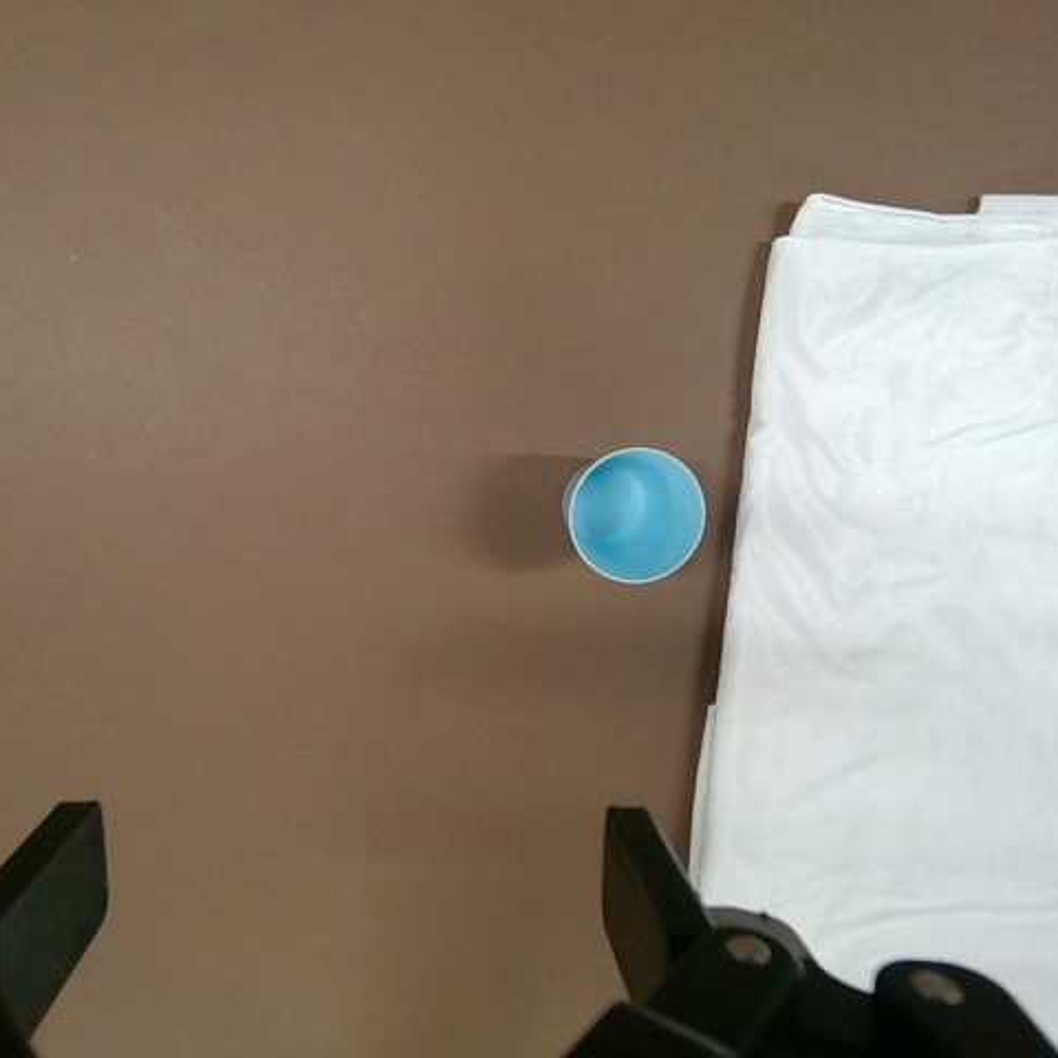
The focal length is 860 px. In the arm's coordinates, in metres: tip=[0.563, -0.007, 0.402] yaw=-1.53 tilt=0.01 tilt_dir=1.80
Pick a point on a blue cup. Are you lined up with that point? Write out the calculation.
Blue cup: pixel (633, 505)
Spot straight below the gripper: (401, 577)
Error right in the picture ≈ 0.151 m
Error up in the picture ≈ 0.045 m
Picture right, in the arm's axes = (cos(yaw), sin(yaw)) = (cos(-1.53), sin(-1.53)) = (0.041, -0.999)
Picture up, in the arm's axes = (-sin(yaw), cos(yaw)) = (0.999, 0.041)
Move = error right · picture right + error up · picture up = 0.151 · (0.041, -0.999) + 0.045 · (0.999, 0.041) = (0.051, -0.149) m
New position = tip + move = (0.563, -0.007) + (0.051, -0.149) = (0.614, -0.156) m
Length of the move = √(0.051² + (-0.149)²) = 0.157 m
Lined up (within 0.02 m)? 0.157 ≥ 0.02, so no
